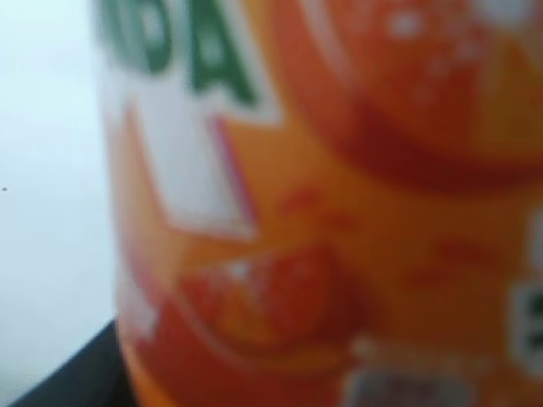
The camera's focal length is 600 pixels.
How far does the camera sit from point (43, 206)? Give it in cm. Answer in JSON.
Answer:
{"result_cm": 23.6}
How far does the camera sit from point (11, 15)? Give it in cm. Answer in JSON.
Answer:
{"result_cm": 34.7}
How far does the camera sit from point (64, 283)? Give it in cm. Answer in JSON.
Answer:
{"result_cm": 21.0}
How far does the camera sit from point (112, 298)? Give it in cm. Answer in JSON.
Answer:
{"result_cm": 20.7}
